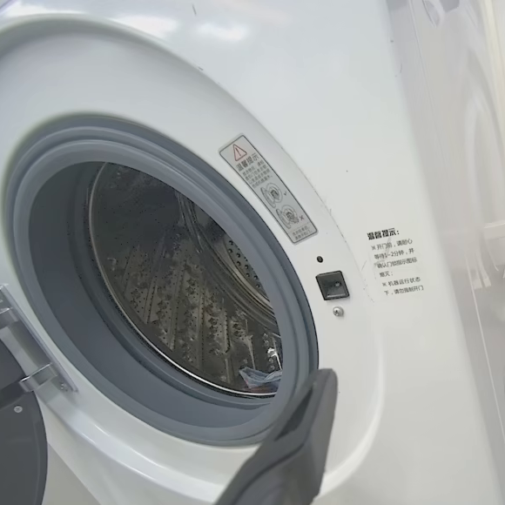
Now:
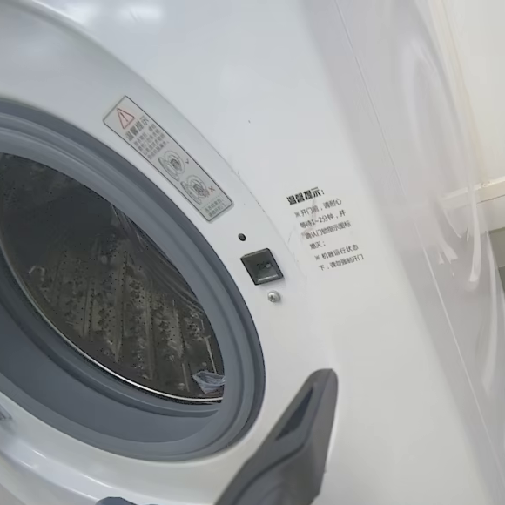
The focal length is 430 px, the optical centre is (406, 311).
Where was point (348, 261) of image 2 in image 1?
[410, 290]
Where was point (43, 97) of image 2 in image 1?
[171, 127]
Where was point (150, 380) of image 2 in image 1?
[198, 369]
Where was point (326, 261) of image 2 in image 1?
[392, 288]
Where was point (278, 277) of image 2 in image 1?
[344, 295]
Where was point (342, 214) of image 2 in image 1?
[411, 251]
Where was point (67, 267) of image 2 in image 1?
[139, 261]
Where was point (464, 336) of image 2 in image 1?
[496, 363]
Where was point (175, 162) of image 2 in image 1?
[274, 192]
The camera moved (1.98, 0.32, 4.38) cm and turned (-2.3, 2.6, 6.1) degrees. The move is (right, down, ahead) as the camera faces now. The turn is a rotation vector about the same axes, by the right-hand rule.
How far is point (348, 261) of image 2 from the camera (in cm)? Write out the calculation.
In image 1: (410, 290)
Lens distortion: small
Corrected for the turn = (410, 290) rotated by (2.3, -2.6, -6.1) degrees = (387, 273)
Disparity in x = 387 - 348 = 39 px
Pixels from centre = 387 - 406 = -19 px
Depth = (focal length * move right - pixels from centre * move ahead) / disparity = (430 * 1.98 - (-19) * 4.38) / 39 = (851.4 - (-83.22)) / 39 = 934.62 / 39 = 24.0 cm
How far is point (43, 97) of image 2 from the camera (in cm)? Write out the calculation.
In image 1: (171, 127)
Lens distortion: too large to triangulate
Depth by eye: about 23.9 cm
